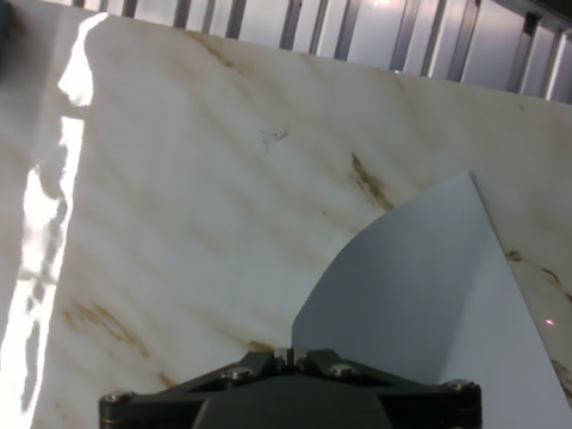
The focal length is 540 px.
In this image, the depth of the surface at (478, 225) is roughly 0.369 metres.
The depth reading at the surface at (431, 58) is 0.368 metres.
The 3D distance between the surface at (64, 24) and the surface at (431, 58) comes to 0.267 metres.
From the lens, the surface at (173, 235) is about 0.402 metres away.
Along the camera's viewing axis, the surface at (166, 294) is 0.406 metres out.
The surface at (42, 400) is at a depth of 0.427 metres.
